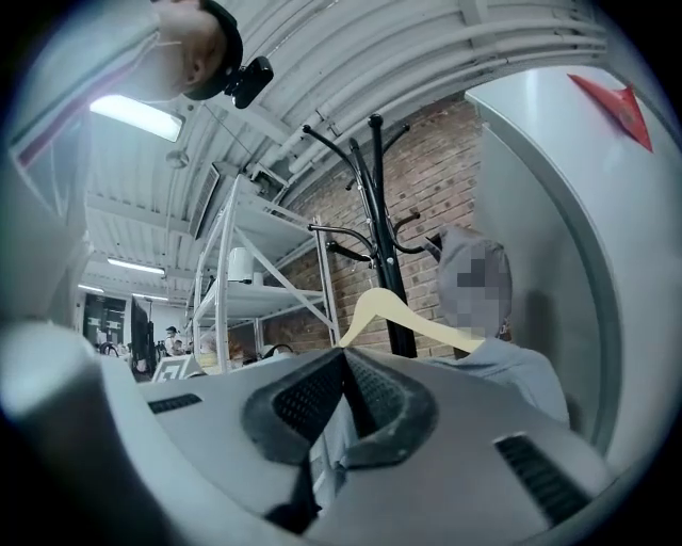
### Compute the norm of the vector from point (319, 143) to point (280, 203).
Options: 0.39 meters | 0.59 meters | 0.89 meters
0.89 meters

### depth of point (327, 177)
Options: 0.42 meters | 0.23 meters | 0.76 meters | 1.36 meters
1.36 meters

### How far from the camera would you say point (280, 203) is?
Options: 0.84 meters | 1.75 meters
1.75 meters

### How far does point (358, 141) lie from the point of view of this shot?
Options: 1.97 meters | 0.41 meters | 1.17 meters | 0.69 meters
1.17 meters

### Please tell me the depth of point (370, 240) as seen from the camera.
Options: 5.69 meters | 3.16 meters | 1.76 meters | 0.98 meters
0.98 meters

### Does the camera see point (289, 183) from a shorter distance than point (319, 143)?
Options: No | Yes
No

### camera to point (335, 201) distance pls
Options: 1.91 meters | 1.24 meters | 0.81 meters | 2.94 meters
1.24 meters

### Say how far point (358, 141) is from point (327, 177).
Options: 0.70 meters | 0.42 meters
0.42 meters

